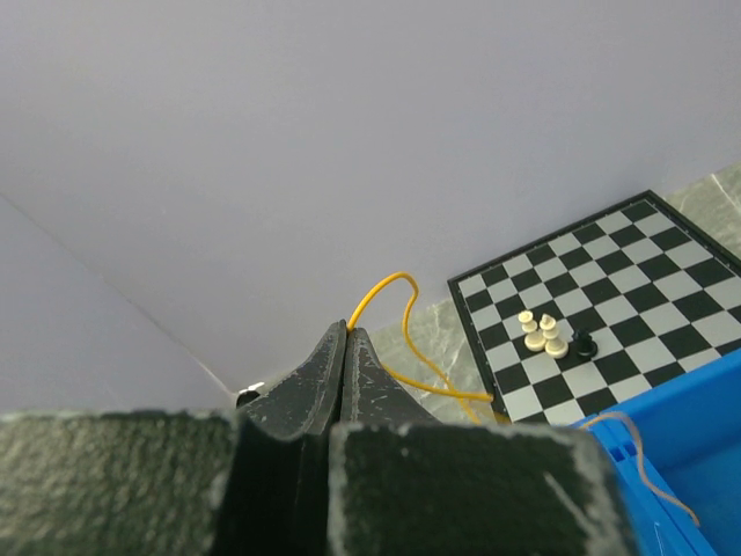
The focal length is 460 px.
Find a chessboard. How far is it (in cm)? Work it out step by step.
Location: (633, 277)
Endpoints: (478, 365), (731, 254)
Size in pixels = √((731 − 478)² + (365 − 254)²) = 276 px
Physical size ≈ 31.5 cm
Distance = focal length × physical size ÷ size in pixels = 460 × 31.5 ÷ 276 = 52.5 cm
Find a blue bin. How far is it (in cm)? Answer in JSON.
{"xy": [688, 417], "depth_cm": 37.0}
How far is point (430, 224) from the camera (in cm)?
64.4
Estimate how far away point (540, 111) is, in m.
0.56
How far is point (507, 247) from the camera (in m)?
0.68
